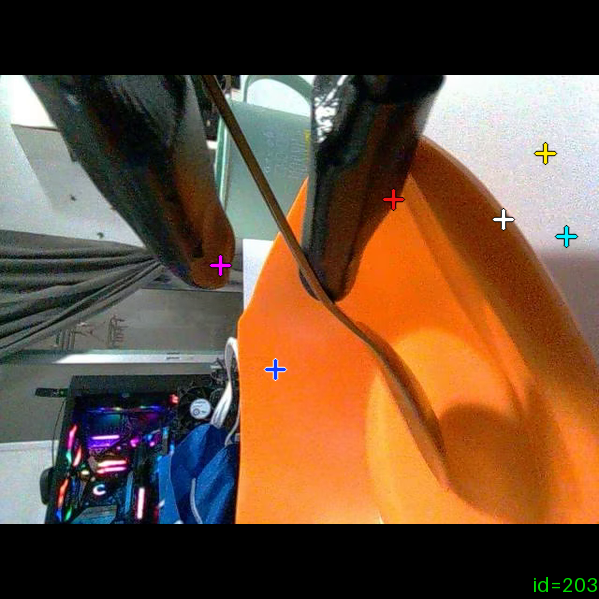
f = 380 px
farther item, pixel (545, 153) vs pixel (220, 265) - Pixel (545, 153)
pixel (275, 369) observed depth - 22.2cm
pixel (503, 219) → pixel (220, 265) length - 6.1cm
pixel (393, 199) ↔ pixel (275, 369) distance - 17.0cm
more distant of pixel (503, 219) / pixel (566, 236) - Pixel (566, 236)
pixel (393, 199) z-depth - 6.5cm
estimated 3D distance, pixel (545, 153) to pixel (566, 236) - 3.0cm
